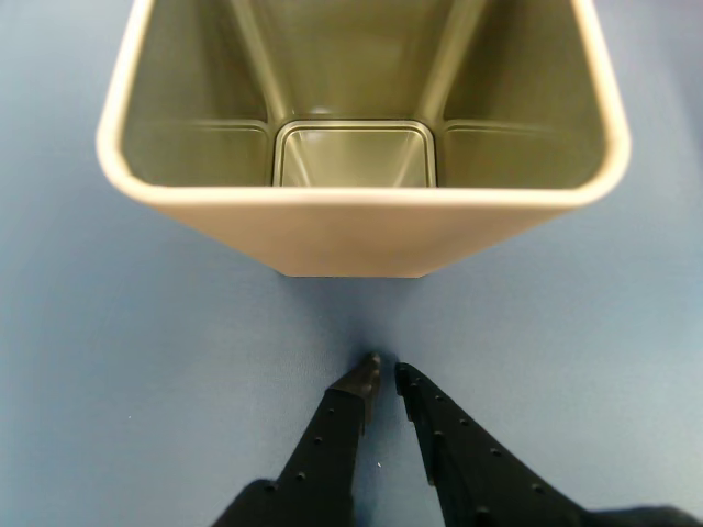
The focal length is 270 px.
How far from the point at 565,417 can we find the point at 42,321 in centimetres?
25.8

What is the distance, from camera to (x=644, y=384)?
0.427ft

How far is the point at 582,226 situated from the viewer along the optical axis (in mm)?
131

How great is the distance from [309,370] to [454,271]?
0.276 feet

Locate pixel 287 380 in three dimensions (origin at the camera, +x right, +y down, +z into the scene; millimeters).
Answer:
(-27, 56, 129)

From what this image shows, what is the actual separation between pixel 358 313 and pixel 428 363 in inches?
1.62

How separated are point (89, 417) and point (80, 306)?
53 millimetres

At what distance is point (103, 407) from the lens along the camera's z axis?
0.419ft

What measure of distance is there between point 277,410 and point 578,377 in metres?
0.15

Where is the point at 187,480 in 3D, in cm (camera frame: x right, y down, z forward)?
(-7.4, 10.2, 12.7)

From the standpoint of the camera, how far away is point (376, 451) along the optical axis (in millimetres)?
128

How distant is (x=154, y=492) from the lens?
127 millimetres

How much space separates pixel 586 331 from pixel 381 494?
0.12m

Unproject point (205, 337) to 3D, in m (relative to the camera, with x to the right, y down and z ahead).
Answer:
(-0.065, 0.035, 0.129)

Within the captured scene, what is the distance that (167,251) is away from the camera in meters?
0.13

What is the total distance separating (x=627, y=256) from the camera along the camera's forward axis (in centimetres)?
13.2

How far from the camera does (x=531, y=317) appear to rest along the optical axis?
0.13 m

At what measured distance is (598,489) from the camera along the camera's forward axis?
12.9 centimetres
